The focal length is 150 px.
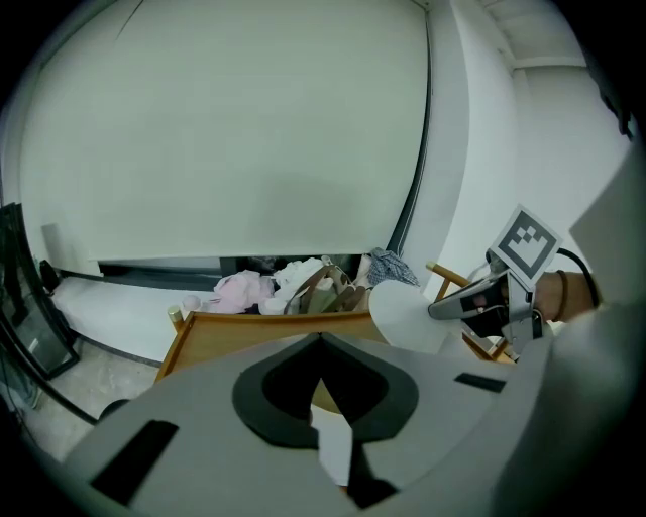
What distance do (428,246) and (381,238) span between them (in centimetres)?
26.0

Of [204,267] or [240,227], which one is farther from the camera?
[204,267]

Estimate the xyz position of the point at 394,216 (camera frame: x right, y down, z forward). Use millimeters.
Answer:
(424, -243, 775)

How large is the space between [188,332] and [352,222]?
2.358 ft

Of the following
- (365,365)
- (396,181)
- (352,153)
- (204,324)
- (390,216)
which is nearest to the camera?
(365,365)

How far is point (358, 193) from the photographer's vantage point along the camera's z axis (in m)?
0.649

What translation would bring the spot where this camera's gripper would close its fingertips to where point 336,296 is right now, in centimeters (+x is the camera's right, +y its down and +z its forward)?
(6.5, 8.8, 47.1)

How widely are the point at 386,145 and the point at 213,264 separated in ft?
3.591

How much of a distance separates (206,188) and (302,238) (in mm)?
437

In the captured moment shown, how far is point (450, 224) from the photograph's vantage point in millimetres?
531

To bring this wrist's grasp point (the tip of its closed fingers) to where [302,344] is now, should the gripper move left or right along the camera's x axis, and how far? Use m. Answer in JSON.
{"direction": "left", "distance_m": 0.018}

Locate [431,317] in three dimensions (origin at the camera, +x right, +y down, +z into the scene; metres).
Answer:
(0.167, 0.084, 0.185)

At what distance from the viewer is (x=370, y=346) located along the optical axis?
0.082m

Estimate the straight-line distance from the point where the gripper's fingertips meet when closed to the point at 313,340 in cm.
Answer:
1.9

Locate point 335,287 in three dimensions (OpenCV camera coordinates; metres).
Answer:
(0.074, 0.114, 0.629)

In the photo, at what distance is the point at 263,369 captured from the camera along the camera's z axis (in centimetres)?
6.0

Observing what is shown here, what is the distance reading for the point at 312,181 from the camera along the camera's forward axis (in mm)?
565

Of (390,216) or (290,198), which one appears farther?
(390,216)

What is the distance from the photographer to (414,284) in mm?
589

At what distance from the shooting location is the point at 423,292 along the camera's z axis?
2.190 feet

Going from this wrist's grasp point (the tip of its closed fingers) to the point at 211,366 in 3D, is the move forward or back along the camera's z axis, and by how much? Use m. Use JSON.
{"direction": "back", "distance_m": 0.052}

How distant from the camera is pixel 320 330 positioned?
0.295 m

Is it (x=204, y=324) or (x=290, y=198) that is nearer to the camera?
(x=204, y=324)

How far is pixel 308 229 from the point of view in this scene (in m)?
0.662

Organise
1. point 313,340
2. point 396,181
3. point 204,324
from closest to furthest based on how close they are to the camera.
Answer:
point 313,340, point 204,324, point 396,181

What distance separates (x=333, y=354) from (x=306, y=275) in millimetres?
529

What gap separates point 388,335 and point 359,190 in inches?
24.78
